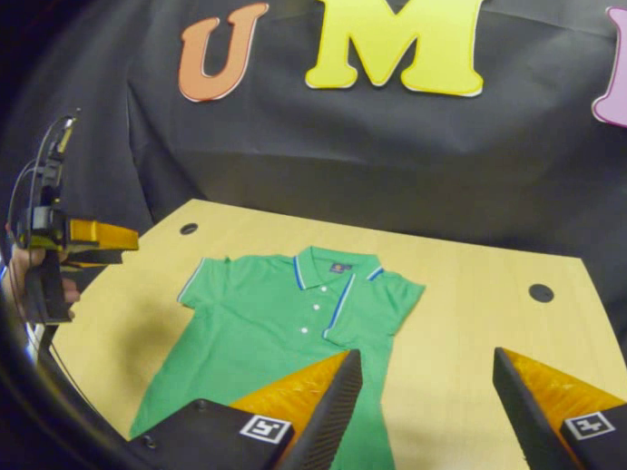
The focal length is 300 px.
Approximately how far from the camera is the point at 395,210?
0.628 m

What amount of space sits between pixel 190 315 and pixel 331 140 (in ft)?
1.597

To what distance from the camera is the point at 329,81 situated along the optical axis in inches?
20.58

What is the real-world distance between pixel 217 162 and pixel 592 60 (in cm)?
91.2

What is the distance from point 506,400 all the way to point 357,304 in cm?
38.6

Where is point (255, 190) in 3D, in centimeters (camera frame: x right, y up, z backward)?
(-16.3, 13.0, -77.5)

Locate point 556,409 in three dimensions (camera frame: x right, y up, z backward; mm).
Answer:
(75, -73, -57)

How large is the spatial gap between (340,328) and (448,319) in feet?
0.578

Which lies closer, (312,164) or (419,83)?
(419,83)

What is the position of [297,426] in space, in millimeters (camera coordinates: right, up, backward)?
(-13, -74, -81)

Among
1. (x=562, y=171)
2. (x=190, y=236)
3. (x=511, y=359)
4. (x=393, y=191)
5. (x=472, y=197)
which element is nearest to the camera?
(x=511, y=359)

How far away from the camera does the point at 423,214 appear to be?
602 millimetres

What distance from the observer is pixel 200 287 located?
0.554 m

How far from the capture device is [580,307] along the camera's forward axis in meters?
0.349

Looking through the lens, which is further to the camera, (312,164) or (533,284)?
(312,164)

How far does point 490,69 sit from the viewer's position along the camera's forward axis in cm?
36.1

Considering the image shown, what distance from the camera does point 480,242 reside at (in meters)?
0.581

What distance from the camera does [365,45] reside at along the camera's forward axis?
44.9cm

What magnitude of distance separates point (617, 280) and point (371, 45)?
2.806 ft

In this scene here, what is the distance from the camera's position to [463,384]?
310 mm

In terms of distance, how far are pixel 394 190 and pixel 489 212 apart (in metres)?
0.213

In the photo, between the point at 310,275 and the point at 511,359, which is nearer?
the point at 511,359

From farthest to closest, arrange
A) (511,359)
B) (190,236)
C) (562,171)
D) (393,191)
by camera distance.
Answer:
(190,236) → (393,191) → (562,171) → (511,359)
